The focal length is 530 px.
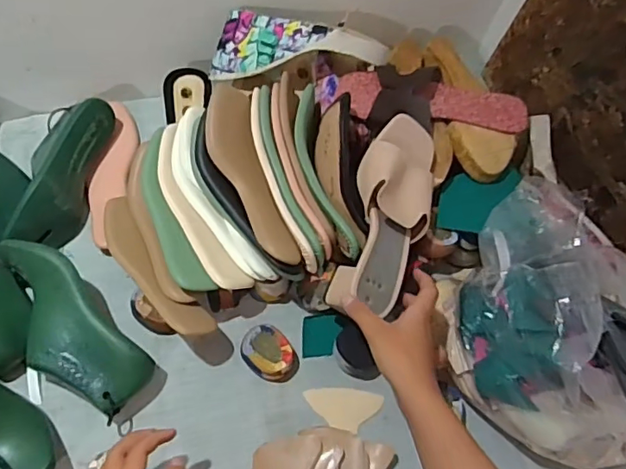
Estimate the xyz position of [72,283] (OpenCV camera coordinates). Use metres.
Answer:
(-0.260, 0.053, 0.555)

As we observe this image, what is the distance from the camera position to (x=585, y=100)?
688mm

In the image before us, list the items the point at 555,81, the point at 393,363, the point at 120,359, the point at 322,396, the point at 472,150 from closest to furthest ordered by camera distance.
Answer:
the point at 393,363 < the point at 120,359 < the point at 322,396 < the point at 472,150 < the point at 555,81

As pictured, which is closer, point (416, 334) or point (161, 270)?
point (416, 334)

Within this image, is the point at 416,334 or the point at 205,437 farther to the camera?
the point at 205,437

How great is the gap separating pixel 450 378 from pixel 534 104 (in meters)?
0.413

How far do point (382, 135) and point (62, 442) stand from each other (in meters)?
0.479

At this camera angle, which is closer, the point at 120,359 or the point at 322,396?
the point at 120,359

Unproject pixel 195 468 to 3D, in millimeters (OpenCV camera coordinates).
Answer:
(-124, 247, 549)

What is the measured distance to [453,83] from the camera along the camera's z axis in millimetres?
718

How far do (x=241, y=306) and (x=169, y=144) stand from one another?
0.712 feet

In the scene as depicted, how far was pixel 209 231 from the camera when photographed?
1.996 ft

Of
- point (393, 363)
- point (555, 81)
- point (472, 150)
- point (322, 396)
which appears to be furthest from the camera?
point (555, 81)

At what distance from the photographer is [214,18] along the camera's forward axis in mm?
718

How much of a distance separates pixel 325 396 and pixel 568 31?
0.543 meters

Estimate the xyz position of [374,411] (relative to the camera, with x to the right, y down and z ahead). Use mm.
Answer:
(67, 197, 592)

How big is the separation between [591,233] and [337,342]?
34.2 cm

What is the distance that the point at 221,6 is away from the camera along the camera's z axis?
0.706m

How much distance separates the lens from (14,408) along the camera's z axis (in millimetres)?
515

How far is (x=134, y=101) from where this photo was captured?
0.760 m

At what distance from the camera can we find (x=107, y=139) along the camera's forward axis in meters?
0.699

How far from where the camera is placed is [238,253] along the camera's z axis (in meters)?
0.596

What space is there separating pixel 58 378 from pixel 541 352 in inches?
18.92
